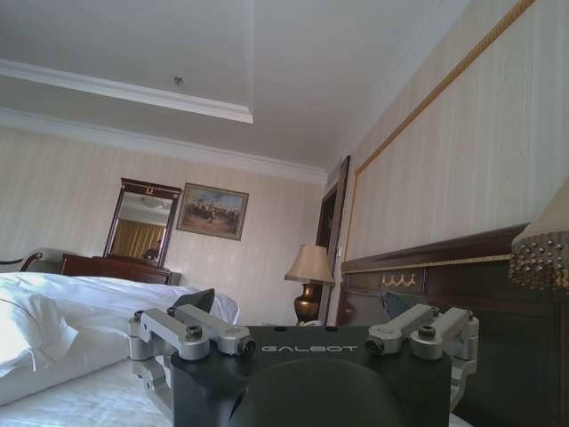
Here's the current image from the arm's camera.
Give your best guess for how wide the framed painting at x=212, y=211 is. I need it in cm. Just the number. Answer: 75.3
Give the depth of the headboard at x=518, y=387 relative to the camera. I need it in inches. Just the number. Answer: 31.4
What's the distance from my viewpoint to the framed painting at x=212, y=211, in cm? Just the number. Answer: 417.9
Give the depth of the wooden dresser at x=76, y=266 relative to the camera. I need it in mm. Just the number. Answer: 3514
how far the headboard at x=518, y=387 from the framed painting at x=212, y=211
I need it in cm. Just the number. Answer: 367.5
